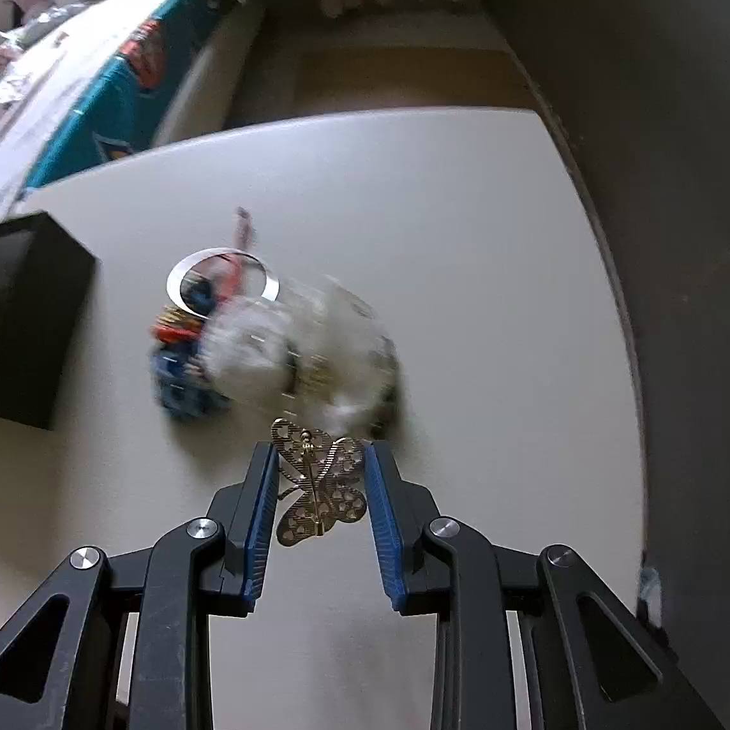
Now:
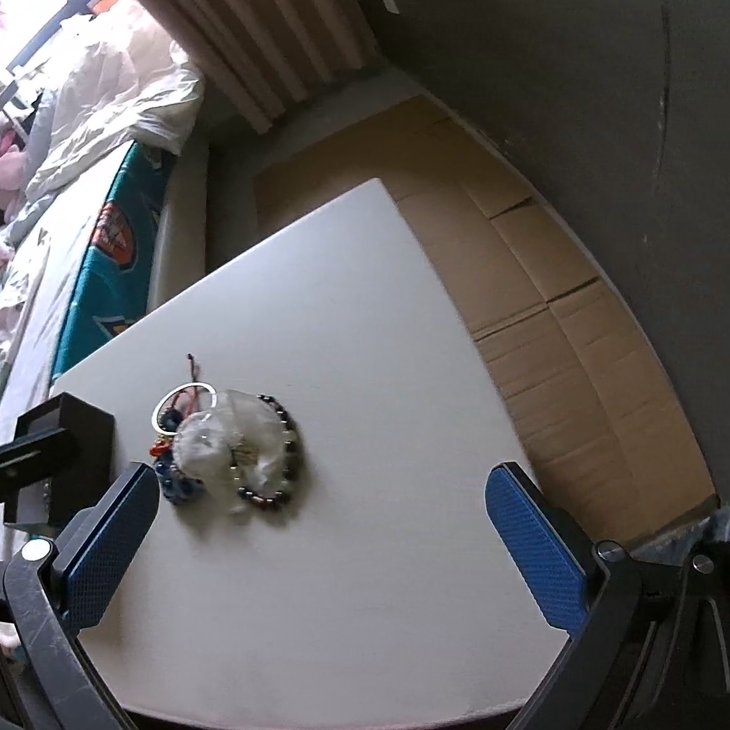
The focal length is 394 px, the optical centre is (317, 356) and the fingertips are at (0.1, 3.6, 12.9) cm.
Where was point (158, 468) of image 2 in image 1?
[165, 363]
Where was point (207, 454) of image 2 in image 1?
[259, 365]
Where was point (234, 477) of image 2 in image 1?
[287, 410]
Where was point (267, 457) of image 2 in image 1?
[352, 399]
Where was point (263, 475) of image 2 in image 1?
[340, 422]
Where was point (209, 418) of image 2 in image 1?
[268, 313]
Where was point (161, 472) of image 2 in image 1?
[172, 371]
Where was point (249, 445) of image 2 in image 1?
[328, 372]
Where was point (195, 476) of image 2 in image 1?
[225, 392]
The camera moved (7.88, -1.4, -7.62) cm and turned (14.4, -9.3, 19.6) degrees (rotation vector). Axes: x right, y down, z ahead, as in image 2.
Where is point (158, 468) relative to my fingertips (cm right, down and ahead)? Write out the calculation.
In image 1: (165, 363)
Lens distortion: too large to triangulate
Depth by eye: about 24.5 cm
Right of the camera: about -10.8 cm
Down from the camera: about 7.7 cm
Offset = (right, down, depth) - fingertips = (-10.8, 7.7, 24.5) - (0.1, 3.6, 12.9) = (-10.9, 4.1, 11.6) cm
Between the fingers? no
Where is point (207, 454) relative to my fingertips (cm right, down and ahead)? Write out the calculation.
In image 1: (259, 365)
Lens distortion: small
Corrected for the turn = (259, 365) rotated by (-14.4, 9.3, -19.6) degrees = (345, 473)
Disparity in x = 345 - 207 = 138 px
Pixels from centre = 345 - 317 = 28 px
Depth = (focal length * move right - pixels from centre * move ahead) / disparity = (394 * 7.88 - 28 * (-7.62)) / 138 = (3104.72 - (-213.36)) / 138 = 3318.08 / 138 = 24.0 cm
Right of the camera: about -7.0 cm
Down from the camera: about 6.3 cm
Offset = (right, down, depth) - fingertips = (-7.0, 6.3, 24.0) - (0.1, 3.6, 12.9) = (-7.1, 2.7, 11.1) cm
Between the fingers? no
